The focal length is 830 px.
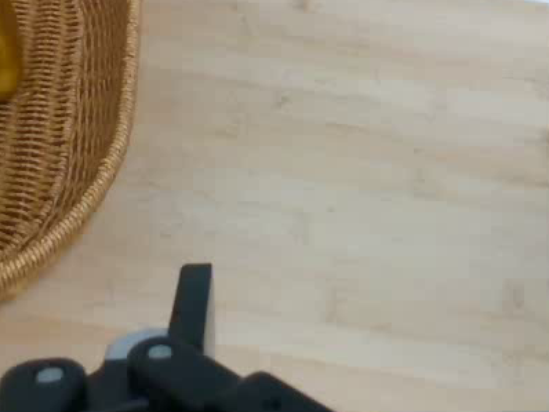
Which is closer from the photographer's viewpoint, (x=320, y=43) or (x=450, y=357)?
(x=450, y=357)

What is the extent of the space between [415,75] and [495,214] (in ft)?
0.40

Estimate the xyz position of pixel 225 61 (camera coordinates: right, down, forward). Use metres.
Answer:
(-0.035, -0.104, 0.594)

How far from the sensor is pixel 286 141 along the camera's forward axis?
564 millimetres

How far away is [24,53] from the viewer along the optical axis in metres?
0.58

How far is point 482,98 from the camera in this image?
596 millimetres

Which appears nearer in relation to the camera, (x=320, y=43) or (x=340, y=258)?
(x=340, y=258)

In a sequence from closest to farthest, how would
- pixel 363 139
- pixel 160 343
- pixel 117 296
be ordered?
1. pixel 160 343
2. pixel 117 296
3. pixel 363 139

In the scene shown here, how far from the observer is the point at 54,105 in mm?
555

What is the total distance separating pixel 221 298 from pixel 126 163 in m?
0.11

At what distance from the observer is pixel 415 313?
0.51m

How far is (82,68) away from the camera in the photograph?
574 millimetres

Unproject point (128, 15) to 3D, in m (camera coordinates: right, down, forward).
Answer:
(-0.089, -0.116, 0.507)

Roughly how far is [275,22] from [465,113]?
154 mm

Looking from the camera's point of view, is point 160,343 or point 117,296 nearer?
point 160,343

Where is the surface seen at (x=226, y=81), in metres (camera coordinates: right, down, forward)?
(-0.033, -0.088, 0.584)

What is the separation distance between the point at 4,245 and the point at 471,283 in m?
0.29

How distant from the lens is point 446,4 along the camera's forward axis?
640 millimetres

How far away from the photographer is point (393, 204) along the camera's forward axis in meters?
0.55

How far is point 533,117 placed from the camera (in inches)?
23.27

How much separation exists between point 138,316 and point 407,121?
23.0 cm

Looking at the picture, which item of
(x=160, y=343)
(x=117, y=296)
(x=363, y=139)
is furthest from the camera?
(x=363, y=139)

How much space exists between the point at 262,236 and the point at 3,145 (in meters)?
0.18
